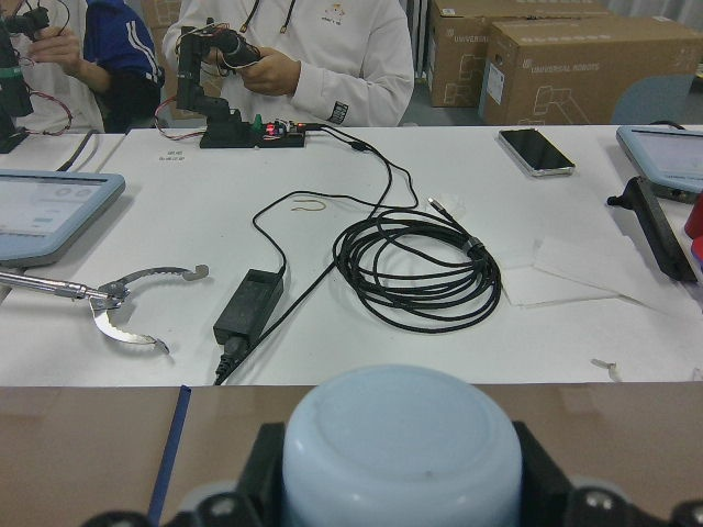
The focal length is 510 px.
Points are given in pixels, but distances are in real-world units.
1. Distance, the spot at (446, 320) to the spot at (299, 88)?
72.3 centimetres
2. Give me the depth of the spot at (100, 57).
122.3 centimetres
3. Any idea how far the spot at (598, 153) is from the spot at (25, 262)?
93.7 centimetres
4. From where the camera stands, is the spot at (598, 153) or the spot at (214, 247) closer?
the spot at (214, 247)
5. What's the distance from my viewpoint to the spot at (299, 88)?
112.6 centimetres
